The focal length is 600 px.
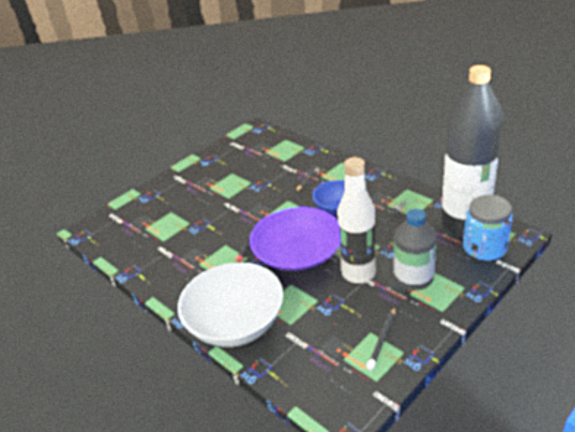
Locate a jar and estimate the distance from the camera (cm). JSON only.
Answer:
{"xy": [487, 227], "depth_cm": 101.3}

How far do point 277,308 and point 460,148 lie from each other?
409 millimetres

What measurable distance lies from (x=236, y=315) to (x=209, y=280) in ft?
0.250

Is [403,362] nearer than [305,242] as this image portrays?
Yes

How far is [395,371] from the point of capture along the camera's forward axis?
898 mm

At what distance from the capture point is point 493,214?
1010mm

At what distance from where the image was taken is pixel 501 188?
2.363 metres

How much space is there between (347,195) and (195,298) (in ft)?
1.014

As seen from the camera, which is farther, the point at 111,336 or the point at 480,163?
the point at 111,336

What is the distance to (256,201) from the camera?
127.2cm

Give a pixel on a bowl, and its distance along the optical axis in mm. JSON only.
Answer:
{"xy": [230, 303], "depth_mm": 1035}

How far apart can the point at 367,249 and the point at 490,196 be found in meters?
0.241

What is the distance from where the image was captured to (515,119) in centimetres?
275.4

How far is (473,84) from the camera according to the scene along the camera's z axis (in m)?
0.965

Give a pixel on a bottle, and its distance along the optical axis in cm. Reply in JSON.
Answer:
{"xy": [414, 252], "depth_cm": 97.0}

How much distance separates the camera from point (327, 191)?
1.238m

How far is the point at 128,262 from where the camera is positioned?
1.158 meters

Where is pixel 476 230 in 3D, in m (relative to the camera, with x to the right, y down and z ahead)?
(0.323, 0.025, 1.028)

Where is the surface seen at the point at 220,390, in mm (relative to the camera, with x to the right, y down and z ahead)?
(-197, 509, 1749)
